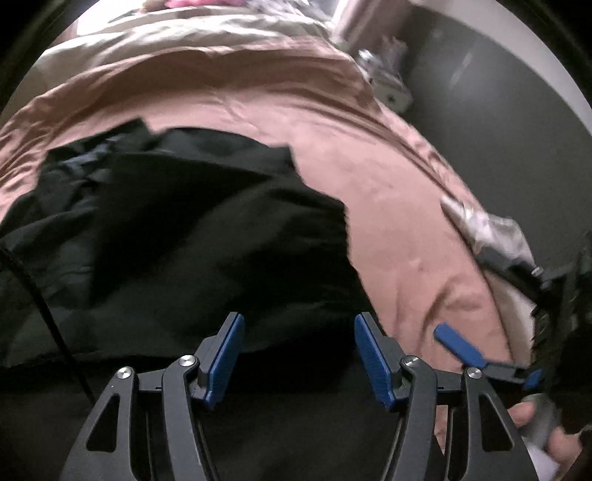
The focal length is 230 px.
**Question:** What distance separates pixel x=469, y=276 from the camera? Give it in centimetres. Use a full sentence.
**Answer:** Relative to the camera, pixel x=469, y=276 sits at a depth of 27.7 centimetres.

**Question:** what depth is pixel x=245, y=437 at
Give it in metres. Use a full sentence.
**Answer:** The distance from the camera to pixel x=245, y=437 is 0.119 metres.

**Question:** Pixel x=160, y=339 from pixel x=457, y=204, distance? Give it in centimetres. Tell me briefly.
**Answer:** Straight-line distance, pixel x=160, y=339 to pixel x=457, y=204: 45.6 centimetres.

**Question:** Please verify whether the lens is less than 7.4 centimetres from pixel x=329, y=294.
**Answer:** no

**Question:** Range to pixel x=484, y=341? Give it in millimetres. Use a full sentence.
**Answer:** The z-distance from the camera to pixel x=484, y=341 is 226 millimetres.

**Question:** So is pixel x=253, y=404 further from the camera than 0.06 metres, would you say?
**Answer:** yes

